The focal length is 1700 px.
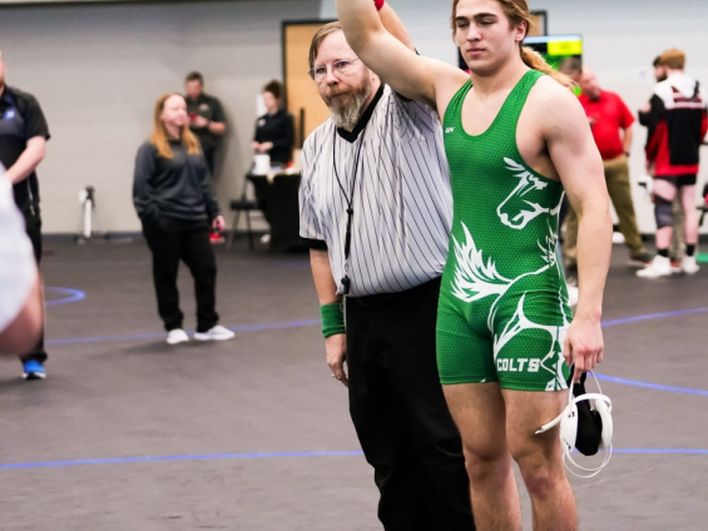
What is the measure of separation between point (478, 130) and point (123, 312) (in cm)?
974

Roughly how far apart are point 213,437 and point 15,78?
1612 cm

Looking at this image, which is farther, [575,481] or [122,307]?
[122,307]

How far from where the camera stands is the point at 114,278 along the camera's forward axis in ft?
56.5

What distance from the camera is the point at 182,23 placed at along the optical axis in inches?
898

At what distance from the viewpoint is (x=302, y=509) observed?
667 centimetres

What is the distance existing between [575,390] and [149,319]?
9.09 metres

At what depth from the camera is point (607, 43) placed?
806 inches

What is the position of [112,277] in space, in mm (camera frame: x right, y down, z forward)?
(-2444, 120, 17360)

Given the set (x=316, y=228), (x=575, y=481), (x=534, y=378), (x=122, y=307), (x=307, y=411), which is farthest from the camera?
(x=122, y=307)

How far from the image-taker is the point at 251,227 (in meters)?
22.0

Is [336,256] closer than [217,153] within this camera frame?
Yes

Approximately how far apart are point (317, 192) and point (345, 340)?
48 centimetres

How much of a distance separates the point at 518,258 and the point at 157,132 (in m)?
7.37

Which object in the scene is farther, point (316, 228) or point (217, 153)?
point (217, 153)

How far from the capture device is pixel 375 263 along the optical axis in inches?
200

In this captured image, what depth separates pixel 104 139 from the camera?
23282 mm

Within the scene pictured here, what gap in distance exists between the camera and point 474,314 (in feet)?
15.2

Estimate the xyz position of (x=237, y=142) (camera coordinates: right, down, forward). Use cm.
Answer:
(-154, -164, 2268)

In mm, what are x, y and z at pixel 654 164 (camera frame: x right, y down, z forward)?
(2834, -951, 15924)

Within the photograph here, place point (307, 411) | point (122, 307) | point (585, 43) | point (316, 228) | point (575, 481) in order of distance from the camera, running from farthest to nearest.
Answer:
point (585, 43), point (122, 307), point (307, 411), point (575, 481), point (316, 228)

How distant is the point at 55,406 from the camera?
31.0 ft

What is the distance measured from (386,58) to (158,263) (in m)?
7.26
